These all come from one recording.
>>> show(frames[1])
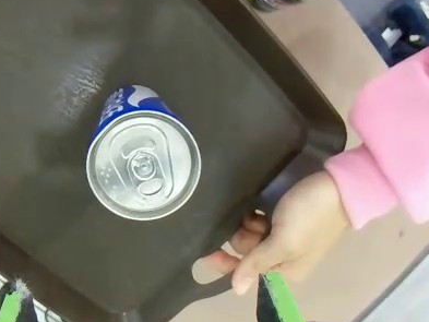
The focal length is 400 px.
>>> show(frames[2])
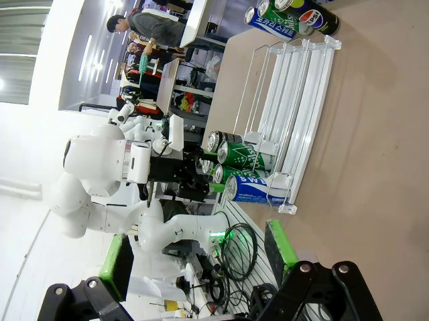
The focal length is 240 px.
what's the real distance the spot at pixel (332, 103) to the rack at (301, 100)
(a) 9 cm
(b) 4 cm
a
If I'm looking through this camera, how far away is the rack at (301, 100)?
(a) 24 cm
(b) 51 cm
b
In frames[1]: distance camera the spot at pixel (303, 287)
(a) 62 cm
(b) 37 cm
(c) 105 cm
a
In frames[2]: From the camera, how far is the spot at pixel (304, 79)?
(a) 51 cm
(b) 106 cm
a
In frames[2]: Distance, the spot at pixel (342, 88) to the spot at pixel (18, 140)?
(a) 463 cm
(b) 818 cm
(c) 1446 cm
a
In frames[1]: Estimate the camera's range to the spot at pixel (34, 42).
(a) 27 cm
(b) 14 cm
a
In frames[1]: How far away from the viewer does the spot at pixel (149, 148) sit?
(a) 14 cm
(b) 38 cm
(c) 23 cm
c
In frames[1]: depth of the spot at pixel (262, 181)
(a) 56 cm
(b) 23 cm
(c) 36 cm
c
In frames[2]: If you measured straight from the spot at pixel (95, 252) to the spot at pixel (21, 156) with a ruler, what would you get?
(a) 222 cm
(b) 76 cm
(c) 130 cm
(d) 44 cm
a
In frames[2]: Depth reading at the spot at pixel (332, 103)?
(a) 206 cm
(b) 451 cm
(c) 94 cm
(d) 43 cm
d
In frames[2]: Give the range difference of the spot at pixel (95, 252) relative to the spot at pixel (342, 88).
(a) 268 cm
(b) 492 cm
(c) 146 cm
a
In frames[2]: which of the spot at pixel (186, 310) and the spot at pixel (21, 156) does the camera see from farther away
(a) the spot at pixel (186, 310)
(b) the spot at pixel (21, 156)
b
